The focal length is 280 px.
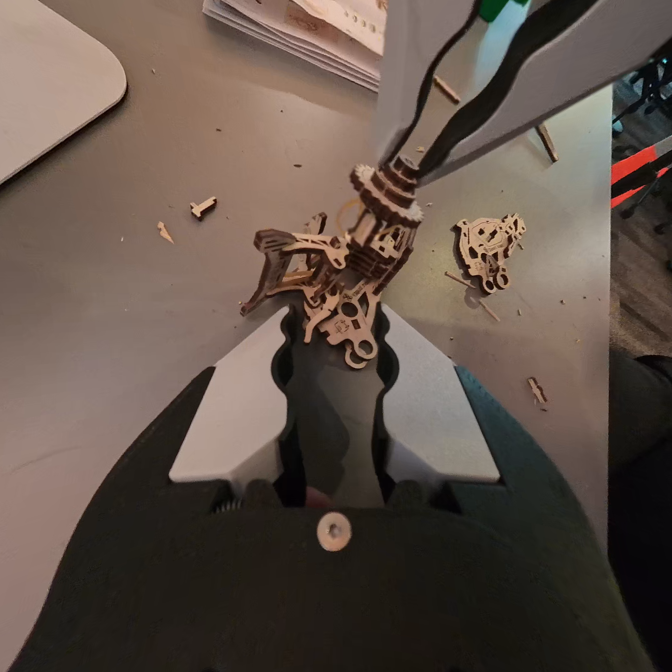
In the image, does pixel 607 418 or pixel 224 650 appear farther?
pixel 607 418

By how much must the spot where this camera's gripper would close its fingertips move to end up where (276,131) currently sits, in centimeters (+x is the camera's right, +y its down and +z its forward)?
(-3.9, -12.0, 3.5)

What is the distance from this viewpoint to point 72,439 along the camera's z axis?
0.110 meters

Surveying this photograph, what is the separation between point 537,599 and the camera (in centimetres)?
4.2

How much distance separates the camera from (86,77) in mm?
149

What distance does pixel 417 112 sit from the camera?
86 mm

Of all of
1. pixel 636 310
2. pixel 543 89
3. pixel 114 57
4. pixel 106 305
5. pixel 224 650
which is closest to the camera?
pixel 224 650

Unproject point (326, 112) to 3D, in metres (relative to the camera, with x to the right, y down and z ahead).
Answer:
(-0.007, -0.165, 0.208)

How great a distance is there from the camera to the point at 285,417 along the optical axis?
75 mm

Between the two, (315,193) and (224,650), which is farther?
(315,193)

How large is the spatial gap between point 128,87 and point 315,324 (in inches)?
6.82

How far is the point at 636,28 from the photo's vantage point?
0.195 feet

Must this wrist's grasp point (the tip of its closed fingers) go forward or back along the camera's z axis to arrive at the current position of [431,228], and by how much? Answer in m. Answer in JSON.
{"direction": "forward", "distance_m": 0.060}

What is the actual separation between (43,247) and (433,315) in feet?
0.679

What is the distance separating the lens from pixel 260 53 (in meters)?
0.202

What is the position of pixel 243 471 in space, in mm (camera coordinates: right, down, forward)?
(-21, 30, 63)

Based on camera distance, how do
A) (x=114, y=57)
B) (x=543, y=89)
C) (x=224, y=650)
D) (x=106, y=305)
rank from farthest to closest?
(x=114, y=57)
(x=106, y=305)
(x=543, y=89)
(x=224, y=650)

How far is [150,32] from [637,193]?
9.689ft

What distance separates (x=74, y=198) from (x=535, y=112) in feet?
0.615

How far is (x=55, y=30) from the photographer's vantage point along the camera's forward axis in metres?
0.150

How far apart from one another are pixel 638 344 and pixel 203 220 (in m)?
2.151

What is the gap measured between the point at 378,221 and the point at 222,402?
0.286 ft

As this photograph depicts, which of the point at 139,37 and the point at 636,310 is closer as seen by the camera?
the point at 139,37

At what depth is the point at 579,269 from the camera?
26.4 centimetres

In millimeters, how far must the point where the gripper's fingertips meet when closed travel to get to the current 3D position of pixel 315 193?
85

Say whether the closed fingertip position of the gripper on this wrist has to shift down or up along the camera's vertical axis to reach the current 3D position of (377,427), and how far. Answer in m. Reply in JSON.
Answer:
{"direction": "down", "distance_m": 0.041}

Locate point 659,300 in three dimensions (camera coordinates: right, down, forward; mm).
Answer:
(1956, -213, 1706)
